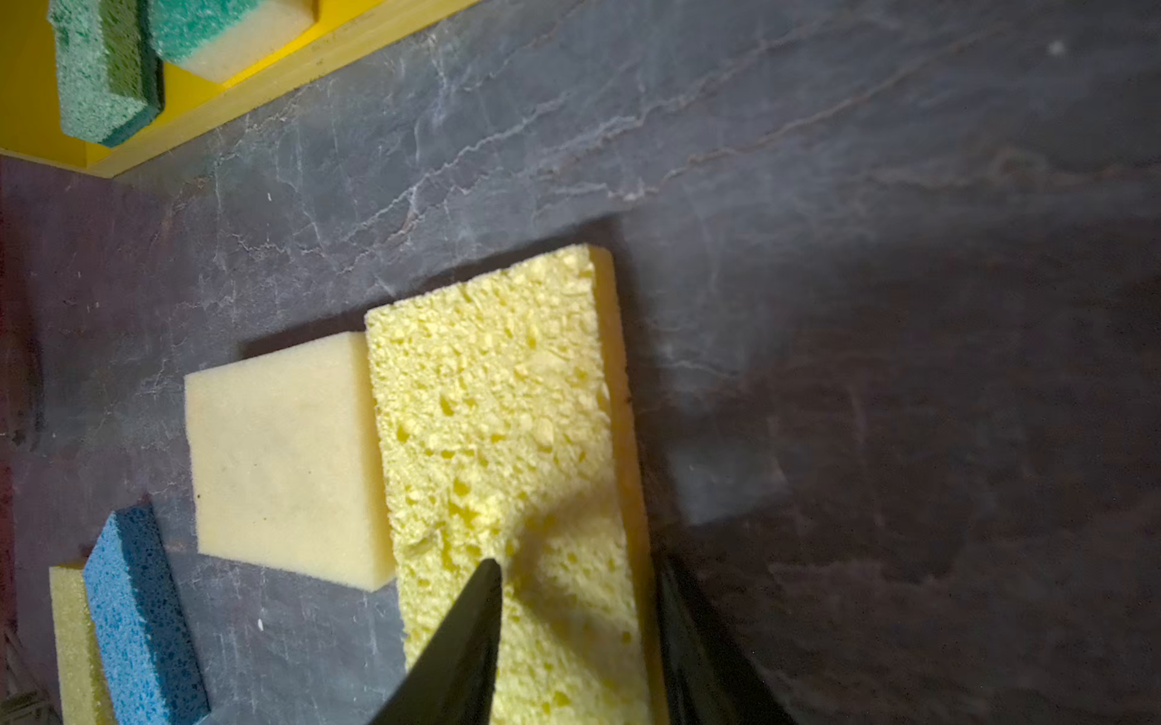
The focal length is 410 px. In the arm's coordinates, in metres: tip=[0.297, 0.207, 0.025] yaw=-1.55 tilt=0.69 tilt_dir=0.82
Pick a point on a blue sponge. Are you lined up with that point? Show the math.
Blue sponge: pixel (143, 632)
Spot straight below the gripper: (568, 585)
Gap right in the picture ≈ -0.257 m
Gap up in the picture ≈ -0.089 m
Picture right, in the arm's axes = (cos(yaw), sin(yaw)) = (cos(-1.55), sin(-1.55)) = (0.021, -1.000)
Picture up, in the arm's axes = (-sin(yaw), cos(yaw)) = (1.000, 0.021)
Move = gap right × picture right + gap up × picture up = -0.257 × (0.021, -1.000) + (-0.089) × (1.000, 0.021) = (-0.094, 0.255) m
Target = tip + move = (0.297, 0.207) + (-0.094, 0.255) = (0.203, 0.462) m
Distance to move = √((-0.094)² + 0.255²) = 0.272 m
Lined up (within 0.02 m)? 0.272 ≥ 0.02, so no
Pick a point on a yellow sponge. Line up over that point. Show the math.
Yellow sponge: pixel (497, 356)
Spot straight below the gripper: (568, 585)
Gap right in the picture ≈ -0.013 m
Gap up in the picture ≈ 0.050 m
Picture right, in the arm's axes = (cos(yaw), sin(yaw)) = (cos(-1.55), sin(-1.55)) = (0.021, -1.000)
Picture up, in the arm's axes = (-sin(yaw), cos(yaw)) = (1.000, 0.021)
Move = gap right × picture right + gap up × picture up = -0.013 × (0.021, -1.000) + 0.050 × (1.000, 0.021) = (0.050, 0.014) m
Target = tip + move = (0.297, 0.207) + (0.050, 0.014) = (0.347, 0.221) m
Distance to move = √(0.050² + 0.014²) = 0.052 m
Lined up before moving (within 0.02 m)? 0.052 ≥ 0.02, so no
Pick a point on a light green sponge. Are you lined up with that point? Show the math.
Light green sponge: pixel (211, 36)
Spot straight below the gripper: (568, 585)
Gap right in the picture ≈ -0.127 m
Gap up in the picture ≈ 0.152 m
Picture right, in the arm's axes = (cos(yaw), sin(yaw)) = (cos(-1.55), sin(-1.55)) = (0.021, -1.000)
Picture up, in the arm's axes = (-sin(yaw), cos(yaw)) = (1.000, 0.021)
Move = gap right × picture right + gap up × picture up = -0.127 × (0.021, -1.000) + 0.152 × (1.000, 0.021) = (0.149, 0.130) m
Target = tip + move = (0.297, 0.207) + (0.149, 0.130) = (0.446, 0.337) m
Distance to move = √(0.149² + 0.130²) = 0.198 m
Lined up (within 0.02 m)? 0.198 ≥ 0.02, so no
